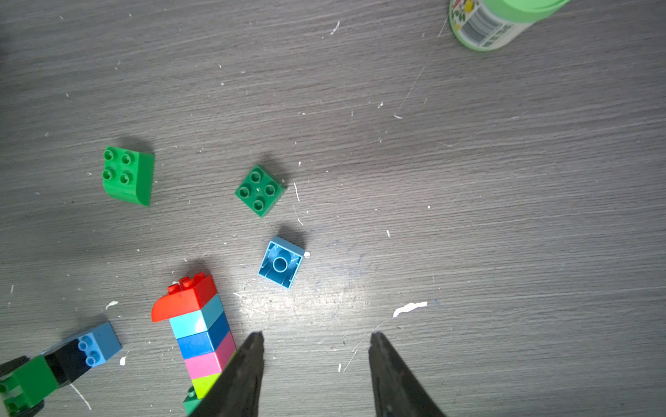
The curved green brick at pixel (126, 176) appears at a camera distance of 21 cm.
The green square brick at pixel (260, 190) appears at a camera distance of 20 cm.
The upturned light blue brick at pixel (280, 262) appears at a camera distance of 21 cm.
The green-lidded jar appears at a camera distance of 16 cm.
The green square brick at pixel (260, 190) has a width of 3 cm.
